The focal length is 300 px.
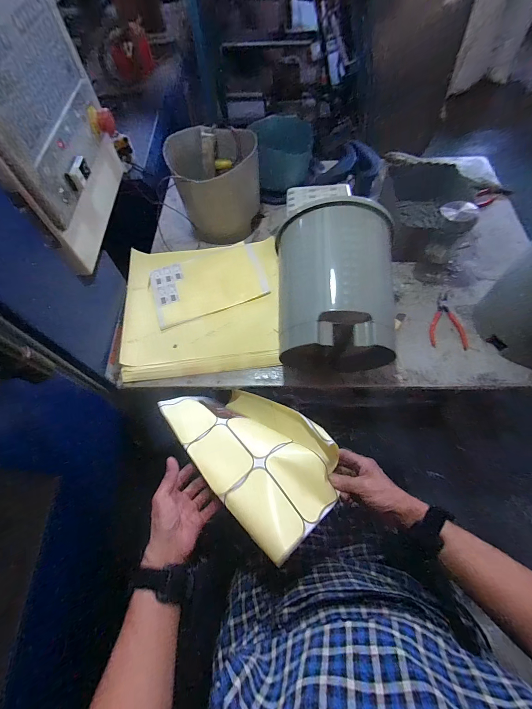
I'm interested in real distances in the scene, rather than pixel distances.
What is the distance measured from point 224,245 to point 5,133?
509 millimetres

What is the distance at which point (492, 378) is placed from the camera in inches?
25.24

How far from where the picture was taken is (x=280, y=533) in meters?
0.376

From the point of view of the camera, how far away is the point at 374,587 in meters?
0.380

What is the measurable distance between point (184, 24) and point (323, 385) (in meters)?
1.933

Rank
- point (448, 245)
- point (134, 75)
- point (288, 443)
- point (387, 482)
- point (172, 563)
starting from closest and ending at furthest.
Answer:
point (172, 563), point (387, 482), point (288, 443), point (448, 245), point (134, 75)

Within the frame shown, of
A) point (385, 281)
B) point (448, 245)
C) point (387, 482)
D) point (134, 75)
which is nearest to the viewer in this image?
point (387, 482)

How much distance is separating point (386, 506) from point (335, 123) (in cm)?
202.3

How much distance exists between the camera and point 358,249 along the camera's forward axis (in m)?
0.485

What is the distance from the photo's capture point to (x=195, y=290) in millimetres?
762

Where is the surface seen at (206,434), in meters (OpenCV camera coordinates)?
(-0.099, 0.132, 0.490)

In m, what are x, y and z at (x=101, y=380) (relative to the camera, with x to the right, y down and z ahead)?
(-0.340, 0.054, 0.613)

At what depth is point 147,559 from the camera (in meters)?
0.351

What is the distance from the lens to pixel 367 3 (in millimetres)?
1221

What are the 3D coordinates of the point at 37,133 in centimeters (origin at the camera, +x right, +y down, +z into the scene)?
(-34.0, -32.9, 44.1)

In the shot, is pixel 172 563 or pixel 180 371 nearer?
pixel 172 563

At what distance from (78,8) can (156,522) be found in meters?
2.587

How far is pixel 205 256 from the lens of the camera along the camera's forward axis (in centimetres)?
81.5

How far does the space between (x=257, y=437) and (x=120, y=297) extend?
1.550 ft

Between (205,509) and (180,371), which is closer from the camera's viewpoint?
(205,509)

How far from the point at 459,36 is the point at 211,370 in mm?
1719

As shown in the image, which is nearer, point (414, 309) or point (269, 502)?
point (269, 502)

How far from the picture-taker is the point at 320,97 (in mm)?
1731
